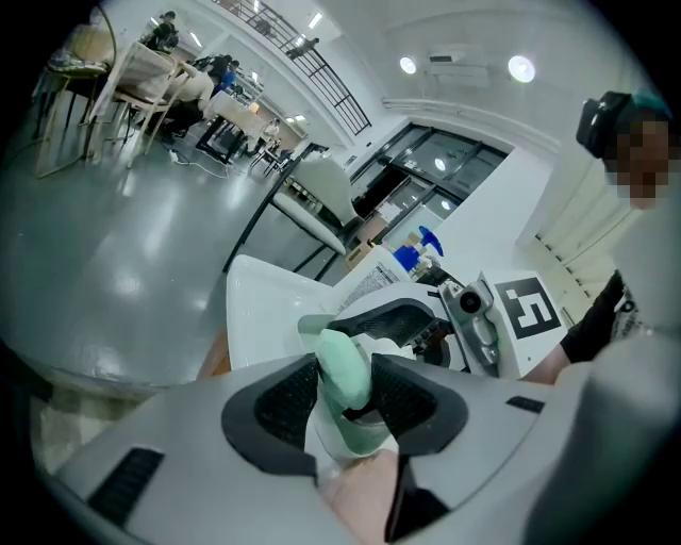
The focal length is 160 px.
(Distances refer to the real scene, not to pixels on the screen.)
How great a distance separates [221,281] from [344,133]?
5975 millimetres

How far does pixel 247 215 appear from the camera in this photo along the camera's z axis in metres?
1.239

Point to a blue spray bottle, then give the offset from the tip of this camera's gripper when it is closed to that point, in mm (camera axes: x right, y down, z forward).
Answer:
(427,238), offset (91, -97, 65)

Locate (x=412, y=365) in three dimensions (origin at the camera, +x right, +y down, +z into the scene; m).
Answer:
(0.040, 0.052, 0.082)

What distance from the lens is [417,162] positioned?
3547mm

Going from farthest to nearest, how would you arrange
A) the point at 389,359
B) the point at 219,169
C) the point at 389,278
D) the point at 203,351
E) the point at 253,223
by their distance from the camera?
the point at 219,169, the point at 253,223, the point at 203,351, the point at 389,278, the point at 389,359

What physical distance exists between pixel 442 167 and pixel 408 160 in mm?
1040

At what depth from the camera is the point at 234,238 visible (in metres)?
0.919

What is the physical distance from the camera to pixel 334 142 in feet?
16.304

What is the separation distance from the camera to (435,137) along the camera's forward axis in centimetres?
340.6

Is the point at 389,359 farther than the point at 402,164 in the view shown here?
No

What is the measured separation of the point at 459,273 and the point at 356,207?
307.2cm

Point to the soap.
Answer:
(344,366)

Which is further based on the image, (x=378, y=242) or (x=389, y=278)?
(x=378, y=242)

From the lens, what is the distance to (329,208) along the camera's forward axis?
997 millimetres

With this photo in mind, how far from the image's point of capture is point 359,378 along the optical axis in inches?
3.83

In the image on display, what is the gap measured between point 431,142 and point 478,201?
9.156 ft

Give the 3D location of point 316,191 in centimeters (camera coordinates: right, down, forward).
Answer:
(-16.6, -52.5, 92.3)

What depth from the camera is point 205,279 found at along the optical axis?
0.583m
